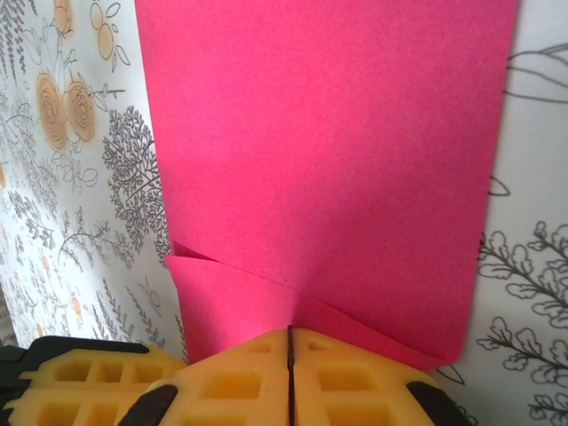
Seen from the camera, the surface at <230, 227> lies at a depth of 10.0 cm.
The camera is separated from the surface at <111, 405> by 10.5 cm.
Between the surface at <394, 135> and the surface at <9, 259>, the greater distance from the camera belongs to the surface at <9, 259>.
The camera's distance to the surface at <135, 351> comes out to 13.0 cm.
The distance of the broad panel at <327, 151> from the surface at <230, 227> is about 4.1 cm.
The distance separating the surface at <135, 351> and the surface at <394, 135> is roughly 12.2 cm.
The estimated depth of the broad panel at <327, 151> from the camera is 7.3 cm.
